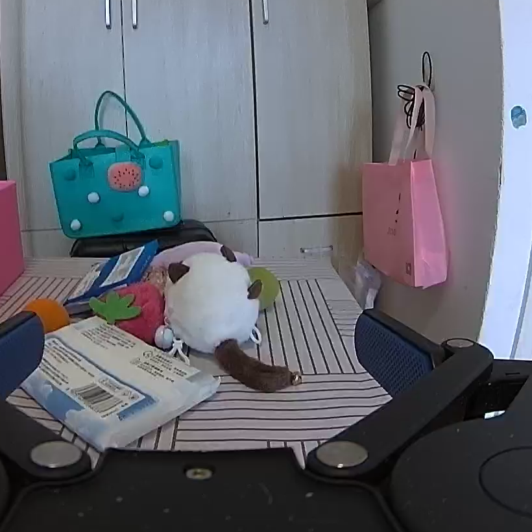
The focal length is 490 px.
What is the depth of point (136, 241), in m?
1.145
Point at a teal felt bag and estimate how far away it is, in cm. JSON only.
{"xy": [122, 188], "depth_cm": 112.4}
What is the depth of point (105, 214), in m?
1.152
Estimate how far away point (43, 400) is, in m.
0.284
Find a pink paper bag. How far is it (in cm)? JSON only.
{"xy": [403, 226], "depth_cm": 97.4}
